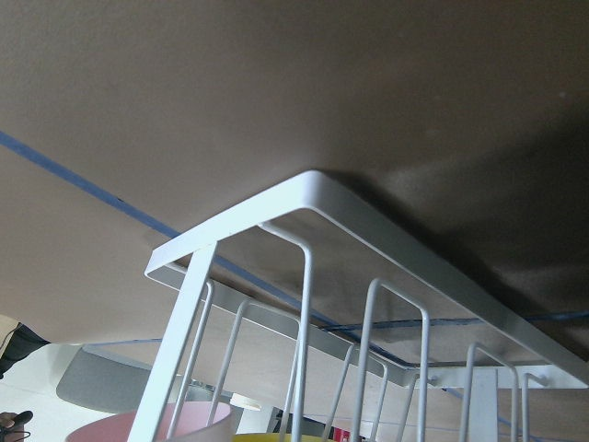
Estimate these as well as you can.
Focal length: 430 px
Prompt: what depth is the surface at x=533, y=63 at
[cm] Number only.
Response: 9.4

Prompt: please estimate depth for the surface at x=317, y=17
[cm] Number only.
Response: 9.5

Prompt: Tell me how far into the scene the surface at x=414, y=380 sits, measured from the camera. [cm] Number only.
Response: 33.6

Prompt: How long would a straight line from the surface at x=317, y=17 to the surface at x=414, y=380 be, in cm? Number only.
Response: 30.8

